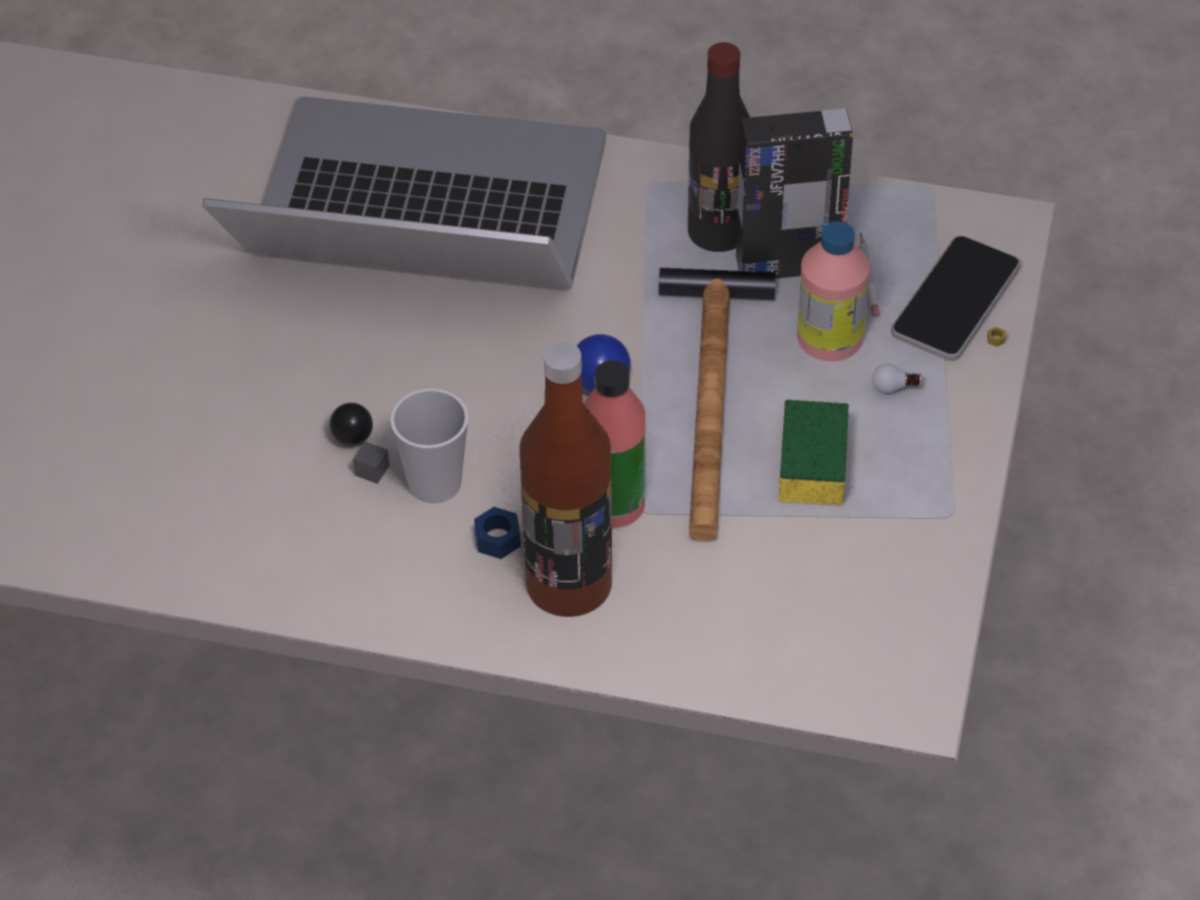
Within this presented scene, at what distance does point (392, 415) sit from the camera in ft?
8.40

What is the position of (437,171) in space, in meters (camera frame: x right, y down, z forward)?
(-0.160, -0.274, 2.861)

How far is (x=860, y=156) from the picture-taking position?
12.390 feet

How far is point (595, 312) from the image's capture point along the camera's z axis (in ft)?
9.05

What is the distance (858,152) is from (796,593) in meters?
1.35

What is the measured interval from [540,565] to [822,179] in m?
0.47

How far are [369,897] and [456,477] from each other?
0.67 metres

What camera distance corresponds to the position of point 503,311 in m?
2.76

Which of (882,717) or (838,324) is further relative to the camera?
(838,324)

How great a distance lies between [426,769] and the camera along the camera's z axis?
10.437ft

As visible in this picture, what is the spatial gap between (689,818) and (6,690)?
780mm

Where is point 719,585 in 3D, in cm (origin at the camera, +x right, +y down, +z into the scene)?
(10.5, 11.9, 255.1)

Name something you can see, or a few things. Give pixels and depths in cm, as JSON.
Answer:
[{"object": "bottle", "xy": [622, 437], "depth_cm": 249.7}, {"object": "nut", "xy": [493, 523], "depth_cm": 258.6}]

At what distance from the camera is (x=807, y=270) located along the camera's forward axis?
8.692 feet

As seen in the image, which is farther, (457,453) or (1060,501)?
(1060,501)

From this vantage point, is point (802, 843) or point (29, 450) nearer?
point (29, 450)

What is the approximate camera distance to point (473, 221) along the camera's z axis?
9.244 feet

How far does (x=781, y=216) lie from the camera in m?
2.71
